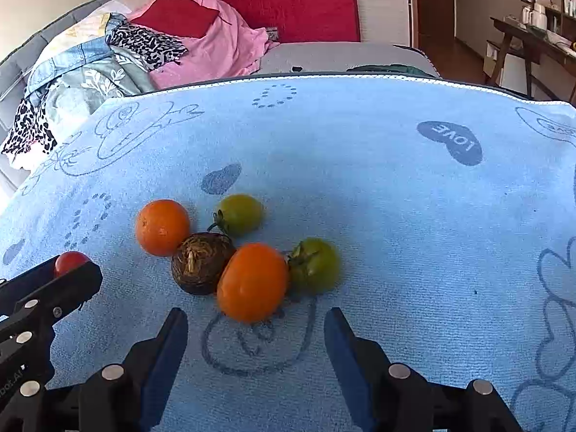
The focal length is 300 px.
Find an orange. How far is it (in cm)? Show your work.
Position in the image: (252, 286)
Opposite edges: (235, 319), (271, 248)
Size in pixels = √((271 - 235)² + (319 - 248)²) = 80 px
True size ≈ 4.1 cm
Depth = focal length · true size / size in pixels = 300 · 4.1 / 80 = 15.4 cm
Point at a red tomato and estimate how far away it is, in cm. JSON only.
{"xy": [69, 260], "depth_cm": 14.8}
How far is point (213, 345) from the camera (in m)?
0.16
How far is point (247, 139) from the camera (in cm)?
27.3
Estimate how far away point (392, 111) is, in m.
0.27
